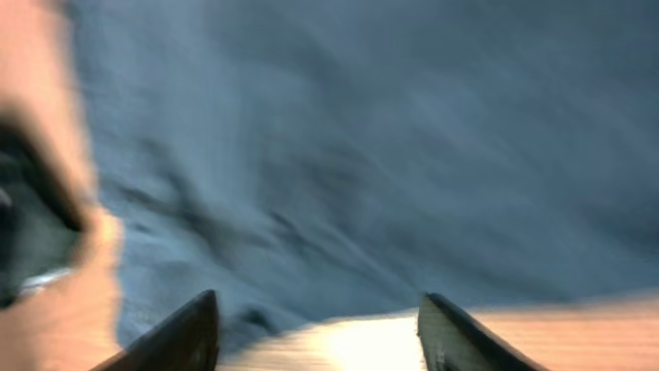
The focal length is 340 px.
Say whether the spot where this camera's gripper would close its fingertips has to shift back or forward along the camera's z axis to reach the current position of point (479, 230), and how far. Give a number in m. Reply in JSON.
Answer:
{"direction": "forward", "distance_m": 0.088}

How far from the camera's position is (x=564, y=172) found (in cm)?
15.7

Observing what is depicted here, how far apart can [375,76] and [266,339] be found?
0.24 m

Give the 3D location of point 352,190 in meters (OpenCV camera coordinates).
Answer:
(0.017, 0.004, 0.219)

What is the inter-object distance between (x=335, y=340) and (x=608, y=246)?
0.602 feet

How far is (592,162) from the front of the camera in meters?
0.15

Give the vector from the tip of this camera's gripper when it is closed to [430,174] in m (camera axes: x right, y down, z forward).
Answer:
(0.060, -0.040, 0.095)

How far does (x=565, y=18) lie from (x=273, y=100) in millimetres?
171

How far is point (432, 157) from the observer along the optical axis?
18.7 cm

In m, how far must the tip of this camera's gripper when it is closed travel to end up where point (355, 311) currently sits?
0.15

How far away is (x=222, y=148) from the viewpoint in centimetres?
27.5

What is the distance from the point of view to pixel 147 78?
30.9 cm

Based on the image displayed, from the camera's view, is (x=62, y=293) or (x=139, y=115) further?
(x=62, y=293)

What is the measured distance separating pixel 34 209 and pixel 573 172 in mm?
548

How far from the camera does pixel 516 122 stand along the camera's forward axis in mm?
163

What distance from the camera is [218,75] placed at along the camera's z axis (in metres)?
0.26

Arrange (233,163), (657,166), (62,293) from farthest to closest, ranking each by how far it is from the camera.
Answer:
1. (62,293)
2. (233,163)
3. (657,166)

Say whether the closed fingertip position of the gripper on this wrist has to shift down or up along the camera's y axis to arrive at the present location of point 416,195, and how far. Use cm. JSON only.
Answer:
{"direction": "up", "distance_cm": 2.8}

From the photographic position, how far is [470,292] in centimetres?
19.2

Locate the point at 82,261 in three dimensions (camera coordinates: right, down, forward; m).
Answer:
(-0.348, 0.110, 0.472)

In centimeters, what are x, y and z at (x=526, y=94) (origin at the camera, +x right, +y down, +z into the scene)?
(9.6, -4.3, 15.8)

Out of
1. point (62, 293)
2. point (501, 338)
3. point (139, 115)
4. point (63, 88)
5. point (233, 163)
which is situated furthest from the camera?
point (62, 293)

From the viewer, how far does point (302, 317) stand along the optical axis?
10.51 inches

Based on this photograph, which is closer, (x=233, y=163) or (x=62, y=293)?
(x=233, y=163)

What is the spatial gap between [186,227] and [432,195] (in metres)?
0.24

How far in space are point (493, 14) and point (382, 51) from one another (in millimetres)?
58

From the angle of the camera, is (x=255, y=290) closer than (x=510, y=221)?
No
